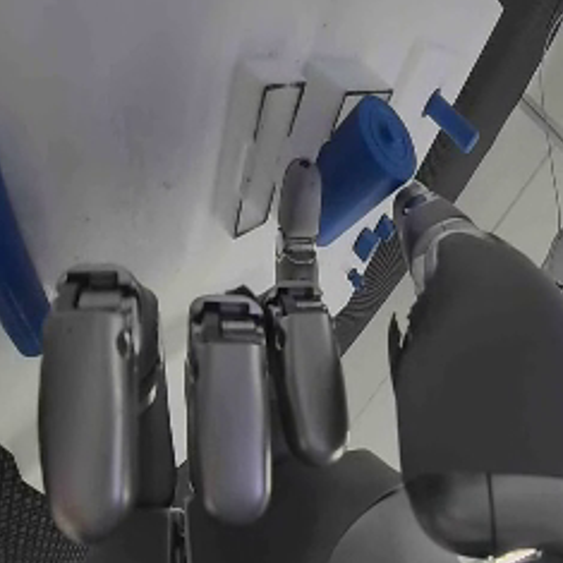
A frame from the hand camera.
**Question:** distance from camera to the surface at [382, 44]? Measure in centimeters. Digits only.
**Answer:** 13.1

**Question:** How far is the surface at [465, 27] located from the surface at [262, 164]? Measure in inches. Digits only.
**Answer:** 7.4

